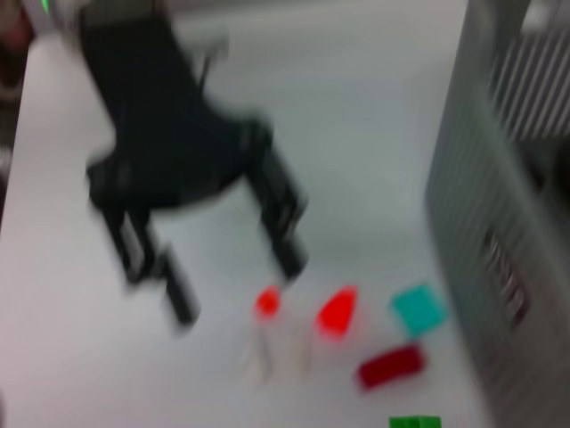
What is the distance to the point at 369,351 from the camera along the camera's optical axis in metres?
0.404

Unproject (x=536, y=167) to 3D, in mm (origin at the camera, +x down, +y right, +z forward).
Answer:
(-45, 219, 486)

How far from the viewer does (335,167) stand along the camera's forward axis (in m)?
0.518

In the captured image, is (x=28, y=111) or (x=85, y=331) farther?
(x=28, y=111)

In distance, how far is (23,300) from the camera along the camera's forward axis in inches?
16.98

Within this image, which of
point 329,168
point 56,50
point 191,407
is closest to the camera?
point 191,407

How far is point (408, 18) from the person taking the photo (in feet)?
2.174

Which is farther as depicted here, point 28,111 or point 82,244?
point 28,111

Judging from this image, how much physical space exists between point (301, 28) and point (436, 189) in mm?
330

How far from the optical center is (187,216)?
482 mm

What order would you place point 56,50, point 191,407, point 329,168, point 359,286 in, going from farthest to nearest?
point 56,50 → point 329,168 → point 359,286 → point 191,407

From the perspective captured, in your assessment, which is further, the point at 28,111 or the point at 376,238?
the point at 28,111

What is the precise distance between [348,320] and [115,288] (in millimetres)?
189

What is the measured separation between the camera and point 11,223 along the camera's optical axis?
47.9 cm

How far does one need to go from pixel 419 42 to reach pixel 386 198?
0.792 feet

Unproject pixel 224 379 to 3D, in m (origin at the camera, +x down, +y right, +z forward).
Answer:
(0.117, -0.047, 0.391)

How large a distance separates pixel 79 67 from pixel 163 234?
26.5 cm

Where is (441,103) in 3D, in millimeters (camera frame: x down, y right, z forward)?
(-119, 158, 569)

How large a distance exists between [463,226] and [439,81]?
11.25 inches

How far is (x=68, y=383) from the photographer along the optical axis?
390 millimetres

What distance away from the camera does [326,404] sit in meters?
0.380

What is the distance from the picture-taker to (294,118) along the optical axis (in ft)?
1.833

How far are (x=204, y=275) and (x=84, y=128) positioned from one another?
22.3 cm
